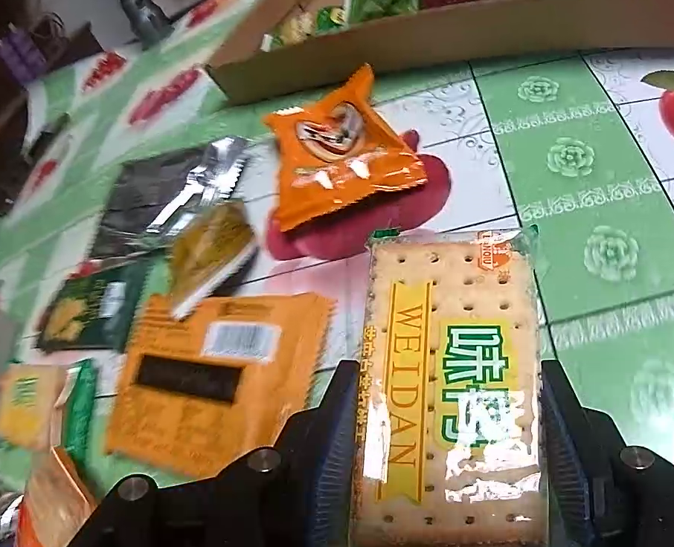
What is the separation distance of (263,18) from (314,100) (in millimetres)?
115

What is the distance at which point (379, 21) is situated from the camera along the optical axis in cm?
20.6

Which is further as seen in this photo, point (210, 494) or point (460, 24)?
point (460, 24)

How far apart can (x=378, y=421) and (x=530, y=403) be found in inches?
1.40

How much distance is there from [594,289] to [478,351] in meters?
0.057

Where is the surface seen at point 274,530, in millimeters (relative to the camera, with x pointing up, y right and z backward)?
(-44, -13, -71)

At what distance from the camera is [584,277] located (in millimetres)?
135

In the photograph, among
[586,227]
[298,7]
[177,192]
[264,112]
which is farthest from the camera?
[298,7]

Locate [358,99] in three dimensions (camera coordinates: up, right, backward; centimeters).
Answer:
(8.3, 0.8, -20.9)

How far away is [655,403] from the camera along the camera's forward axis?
105mm

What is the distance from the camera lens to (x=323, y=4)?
347 millimetres

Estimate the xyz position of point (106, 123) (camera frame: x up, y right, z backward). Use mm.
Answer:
(151, -254, -425)

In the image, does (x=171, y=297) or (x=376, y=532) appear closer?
(x=376, y=532)

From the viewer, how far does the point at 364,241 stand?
184mm

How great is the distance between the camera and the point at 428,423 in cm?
10.0

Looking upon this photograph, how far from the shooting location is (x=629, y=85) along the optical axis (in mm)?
167

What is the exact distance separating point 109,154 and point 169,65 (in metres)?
0.133

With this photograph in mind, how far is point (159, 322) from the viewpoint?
0.187 metres

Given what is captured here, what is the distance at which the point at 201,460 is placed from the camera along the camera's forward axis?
14.4 cm

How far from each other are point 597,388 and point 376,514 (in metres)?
0.075

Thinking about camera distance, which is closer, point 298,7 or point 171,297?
point 171,297

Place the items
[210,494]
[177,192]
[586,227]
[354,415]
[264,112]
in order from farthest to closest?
1. [264,112]
2. [177,192]
3. [586,227]
4. [354,415]
5. [210,494]

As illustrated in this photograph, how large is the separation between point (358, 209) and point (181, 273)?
80 mm
